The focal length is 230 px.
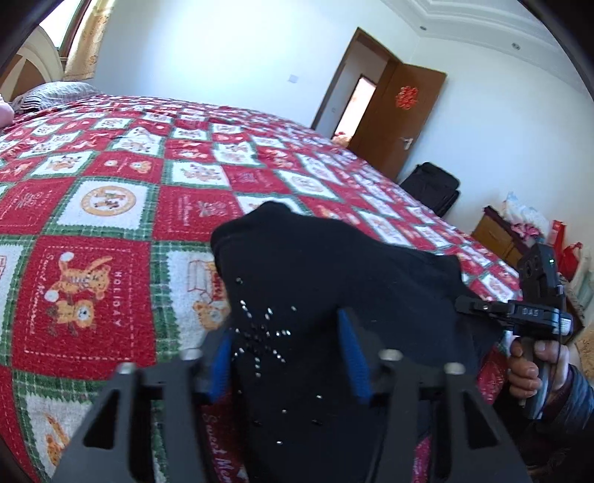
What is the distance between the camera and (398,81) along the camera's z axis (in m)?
2.040

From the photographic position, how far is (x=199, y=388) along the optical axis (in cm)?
6.1

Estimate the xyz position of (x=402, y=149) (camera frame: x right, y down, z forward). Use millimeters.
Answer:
(1297, -1202, 2197)

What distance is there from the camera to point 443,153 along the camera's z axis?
1.867m

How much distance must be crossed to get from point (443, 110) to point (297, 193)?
270.0cm

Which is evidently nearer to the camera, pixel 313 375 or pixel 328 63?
pixel 313 375

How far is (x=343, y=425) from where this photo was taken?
0.077 m

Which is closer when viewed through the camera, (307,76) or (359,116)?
(307,76)

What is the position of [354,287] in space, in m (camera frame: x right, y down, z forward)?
(0.037, 0.019, 0.125)

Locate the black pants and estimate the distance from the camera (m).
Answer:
[334, 282], 0.119 m

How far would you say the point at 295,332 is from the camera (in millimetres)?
101

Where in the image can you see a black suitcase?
(431, 185)

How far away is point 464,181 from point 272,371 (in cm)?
250.1

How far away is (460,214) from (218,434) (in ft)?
8.076

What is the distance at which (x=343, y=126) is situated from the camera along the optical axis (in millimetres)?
4090

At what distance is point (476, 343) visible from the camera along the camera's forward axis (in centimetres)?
15.3

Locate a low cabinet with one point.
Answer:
[498, 230]

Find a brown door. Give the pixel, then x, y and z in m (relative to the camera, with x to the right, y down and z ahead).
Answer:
(401, 115), at (1.337, -1.663, 2.124)

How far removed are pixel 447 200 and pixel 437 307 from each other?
86.84 inches

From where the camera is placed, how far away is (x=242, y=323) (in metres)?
0.099

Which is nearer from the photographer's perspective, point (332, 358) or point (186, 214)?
point (332, 358)
